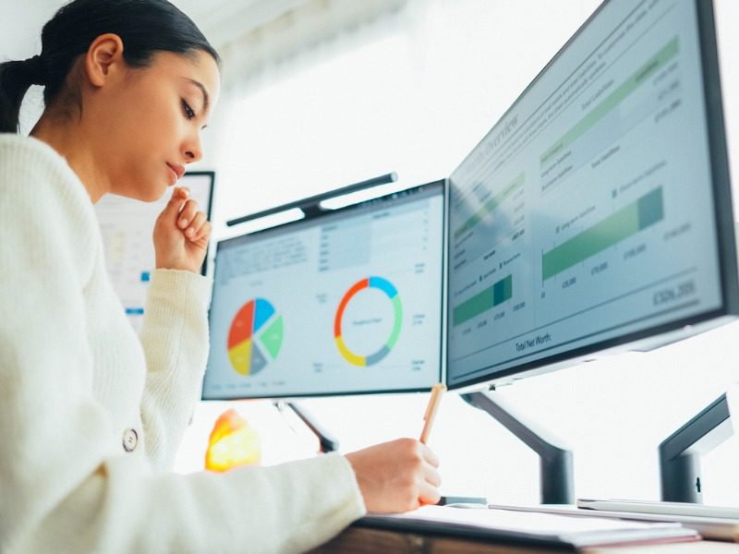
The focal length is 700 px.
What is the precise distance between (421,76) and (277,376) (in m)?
0.89

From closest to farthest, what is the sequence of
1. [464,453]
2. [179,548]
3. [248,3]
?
[179,548] < [464,453] < [248,3]

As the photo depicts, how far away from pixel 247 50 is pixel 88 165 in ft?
5.54

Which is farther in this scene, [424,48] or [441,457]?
[424,48]

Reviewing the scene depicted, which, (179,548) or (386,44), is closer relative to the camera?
(179,548)

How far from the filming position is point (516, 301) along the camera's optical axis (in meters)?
0.91

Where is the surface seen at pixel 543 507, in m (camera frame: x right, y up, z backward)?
(0.22, -0.29, -0.88)

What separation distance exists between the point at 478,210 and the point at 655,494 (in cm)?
56

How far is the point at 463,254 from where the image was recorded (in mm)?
1139

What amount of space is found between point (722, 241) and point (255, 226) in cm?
192

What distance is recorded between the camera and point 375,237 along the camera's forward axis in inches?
52.9

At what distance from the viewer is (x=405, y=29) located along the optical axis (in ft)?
6.41

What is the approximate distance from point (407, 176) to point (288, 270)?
1.59 feet

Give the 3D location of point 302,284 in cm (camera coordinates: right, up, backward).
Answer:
(-14, -2, -144)

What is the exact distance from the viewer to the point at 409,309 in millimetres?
1247

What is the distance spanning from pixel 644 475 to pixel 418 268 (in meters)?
0.52

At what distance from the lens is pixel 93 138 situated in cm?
92

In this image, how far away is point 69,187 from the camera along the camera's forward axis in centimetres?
65

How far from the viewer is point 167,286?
1.17m

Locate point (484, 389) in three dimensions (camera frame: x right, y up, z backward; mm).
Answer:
(174, -170, -1060)

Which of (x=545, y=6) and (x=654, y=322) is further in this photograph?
(x=545, y=6)

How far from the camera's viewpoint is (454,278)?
1167mm

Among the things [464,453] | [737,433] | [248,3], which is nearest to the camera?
[737,433]
